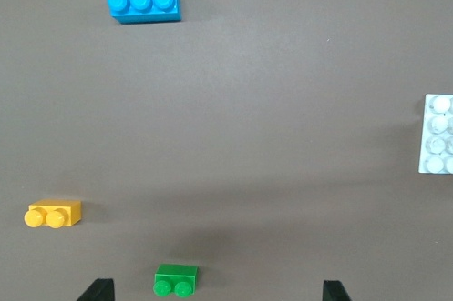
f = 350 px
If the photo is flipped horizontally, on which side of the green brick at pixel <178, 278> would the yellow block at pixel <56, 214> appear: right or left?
Right.

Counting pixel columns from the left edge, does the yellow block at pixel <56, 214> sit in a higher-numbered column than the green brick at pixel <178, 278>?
No.

